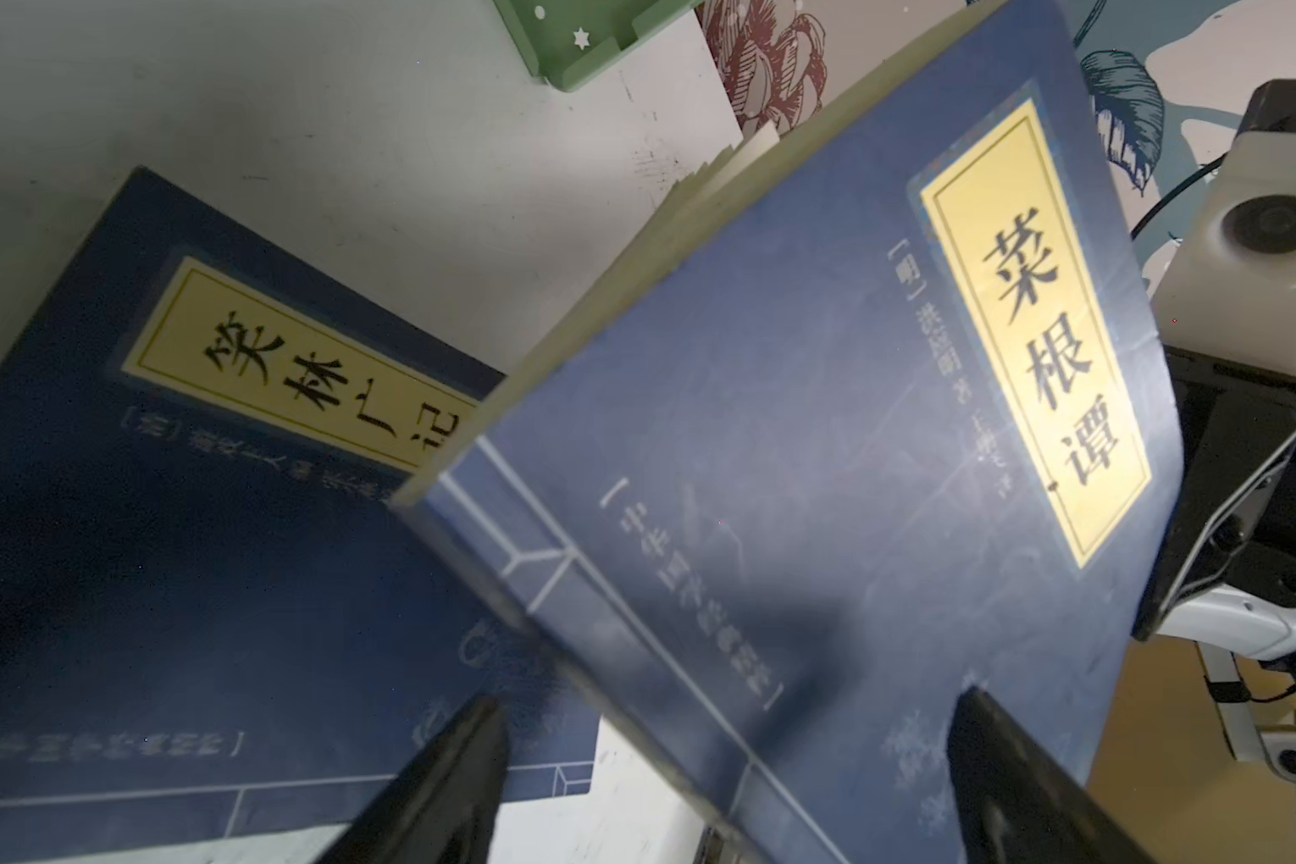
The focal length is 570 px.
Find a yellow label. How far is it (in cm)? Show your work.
Position in the image: (224, 346)
Endpoints: (278, 426), (328, 328)
Size in pixels = √((328 - 278)² + (426 - 328)²) = 110 px
Physical size ≈ 2.9 cm
Depth = focal length × physical size / size in pixels = 570 × 2.9 / 110 = 15.0 cm
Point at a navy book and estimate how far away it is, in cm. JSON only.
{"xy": [201, 645], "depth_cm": 13.1}
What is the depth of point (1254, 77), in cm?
49.5
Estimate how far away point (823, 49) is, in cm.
60.5
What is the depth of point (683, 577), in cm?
7.7
